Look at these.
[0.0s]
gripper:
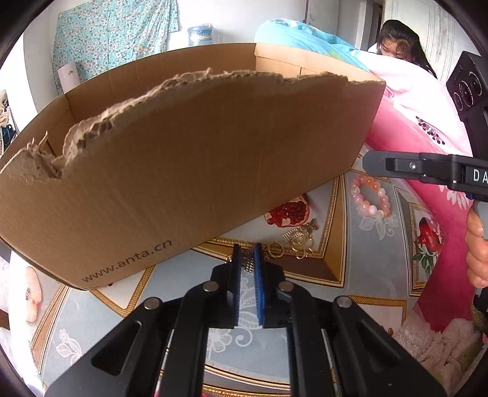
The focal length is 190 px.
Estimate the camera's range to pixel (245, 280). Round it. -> 5 in
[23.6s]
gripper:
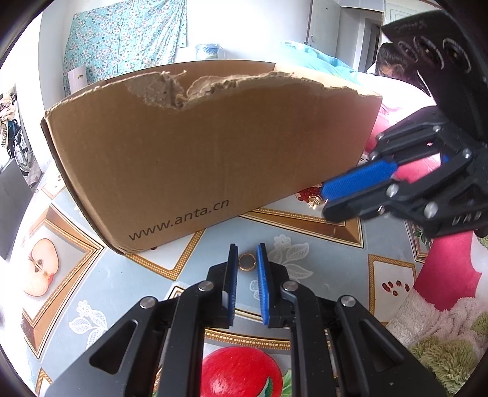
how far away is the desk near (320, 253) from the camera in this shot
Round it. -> 5 in
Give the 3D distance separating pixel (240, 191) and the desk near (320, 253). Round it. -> 3 in
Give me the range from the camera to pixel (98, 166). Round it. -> 3 in
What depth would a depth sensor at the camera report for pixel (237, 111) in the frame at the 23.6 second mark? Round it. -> 4 in
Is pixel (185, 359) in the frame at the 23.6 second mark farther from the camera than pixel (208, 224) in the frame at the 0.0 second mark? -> no
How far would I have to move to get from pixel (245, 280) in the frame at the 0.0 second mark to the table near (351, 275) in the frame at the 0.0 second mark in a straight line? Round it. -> 3 in
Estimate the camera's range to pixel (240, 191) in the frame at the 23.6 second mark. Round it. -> 5 in
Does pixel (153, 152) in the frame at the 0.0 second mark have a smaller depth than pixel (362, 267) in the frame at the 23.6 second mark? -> yes
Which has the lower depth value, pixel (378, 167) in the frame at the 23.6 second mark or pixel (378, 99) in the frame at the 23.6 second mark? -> pixel (378, 167) in the frame at the 23.6 second mark
